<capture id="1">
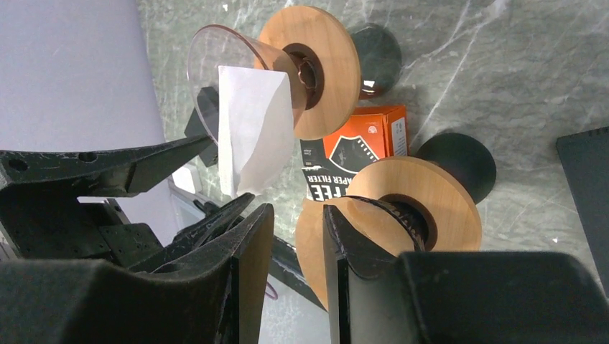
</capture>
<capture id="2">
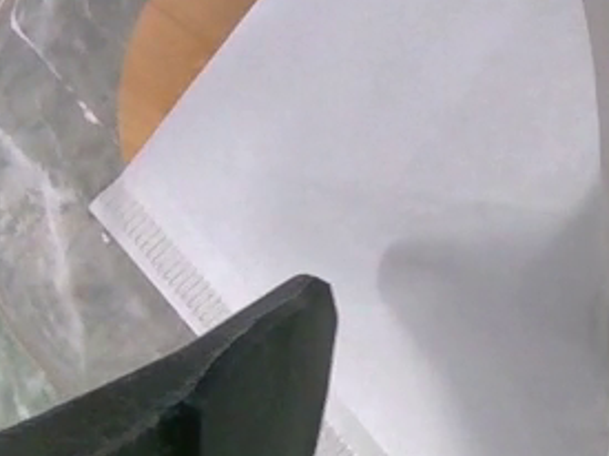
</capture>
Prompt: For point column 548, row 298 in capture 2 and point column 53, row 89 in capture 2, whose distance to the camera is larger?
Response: Point column 53, row 89 in capture 2

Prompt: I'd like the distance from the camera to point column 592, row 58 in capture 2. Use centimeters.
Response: 13.0 centimetres

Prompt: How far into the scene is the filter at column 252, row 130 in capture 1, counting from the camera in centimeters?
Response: 18.5 centimetres

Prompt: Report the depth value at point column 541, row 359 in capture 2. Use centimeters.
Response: 15.1 centimetres

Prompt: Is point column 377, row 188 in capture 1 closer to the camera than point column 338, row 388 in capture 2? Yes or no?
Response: No

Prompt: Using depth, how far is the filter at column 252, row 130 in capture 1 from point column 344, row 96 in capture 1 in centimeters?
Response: 10.9 centimetres

